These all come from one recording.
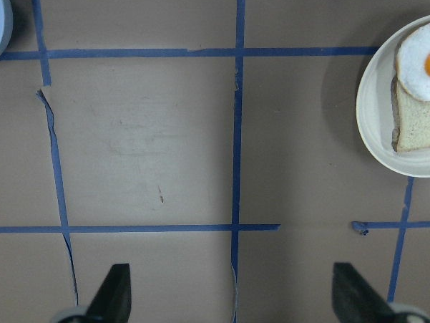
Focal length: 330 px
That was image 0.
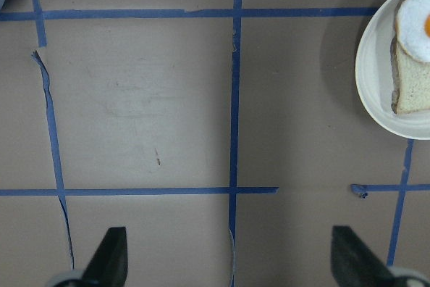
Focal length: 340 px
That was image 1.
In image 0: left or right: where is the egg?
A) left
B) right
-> B
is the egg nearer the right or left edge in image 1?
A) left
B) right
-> B
